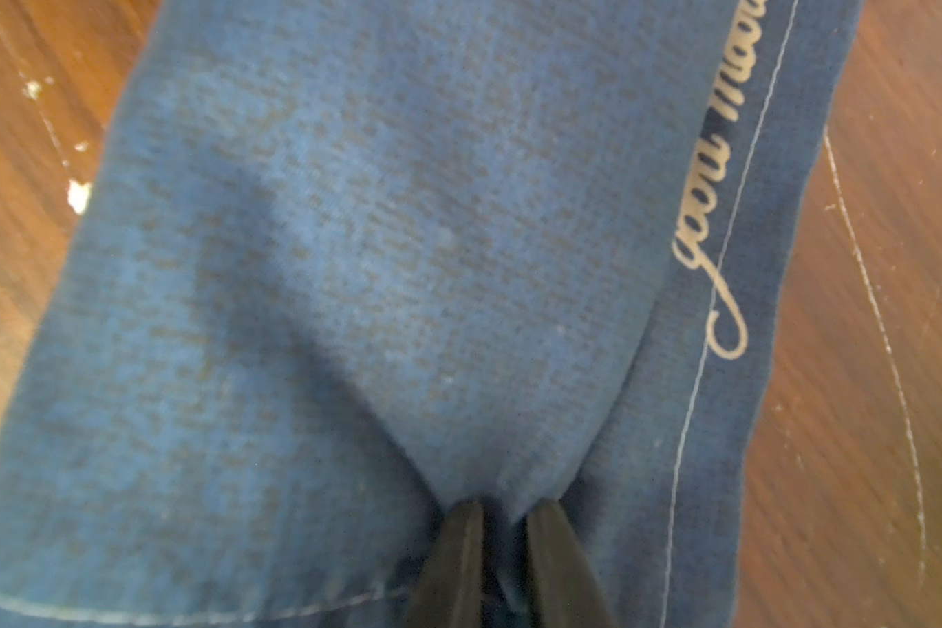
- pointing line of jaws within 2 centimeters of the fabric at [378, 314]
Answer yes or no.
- No
